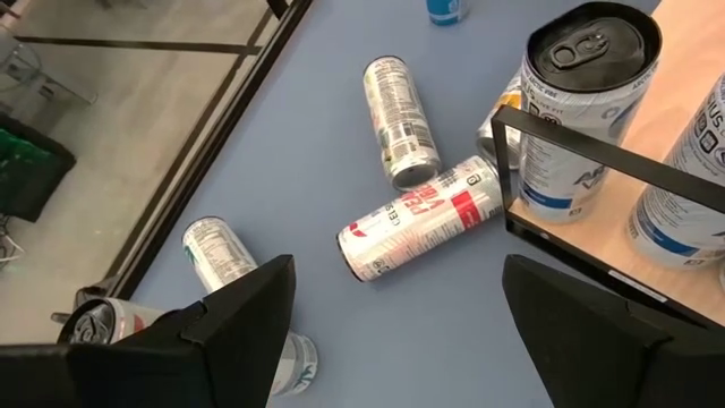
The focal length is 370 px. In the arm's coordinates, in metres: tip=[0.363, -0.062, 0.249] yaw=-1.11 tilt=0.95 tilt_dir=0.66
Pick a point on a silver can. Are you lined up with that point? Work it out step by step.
Silver can: at (399, 122)
Spot straight below the gripper: (459, 380)
Gap right in the image ≈ -0.023 m
Gap up in the image ≈ 0.230 m
Image right, in the arm's axes = (cos(yaw), sin(yaw)) = (cos(-1.11), sin(-1.11)) = (0.445, -0.896)
Image up, in the arm's axes = (-sin(yaw), cos(yaw)) = (0.896, 0.445)
Move = gap right × image right + gap up × image up = -0.023 × (0.445, -0.896) + 0.230 × (0.896, 0.445) = (0.196, 0.123) m
New position = tip + move = (0.363, -0.062) + (0.196, 0.123) = (0.559, 0.061) m
Distance to move = √(0.196² + 0.123²) = 0.231 m
Lined up (within 0.02 m)? 0.231 ≥ 0.02, so no
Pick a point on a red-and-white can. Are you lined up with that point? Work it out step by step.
Red-and-white can: at (421, 219)
Spot straight below the gripper: (459, 380)
Gap right in the image ≈ -0.011 m
Gap up in the image ≈ 0.123 m
Image right, in the arm's axes = (cos(yaw), sin(yaw)) = (cos(-1.11), sin(-1.11)) = (0.445, -0.896)
Image up, in the arm's axes = (-sin(yaw), cos(yaw)) = (0.896, 0.445)
Move = gap right × image right + gap up × image up = -0.011 × (0.445, -0.896) + 0.123 × (0.896, 0.445) = (0.105, 0.065) m
New position = tip + move = (0.363, -0.062) + (0.105, 0.065) = (0.468, 0.003) m
Distance to move = √(0.105² + 0.065²) = 0.123 m
Lined up (within 0.02 m)? 0.123 ≥ 0.02, so no
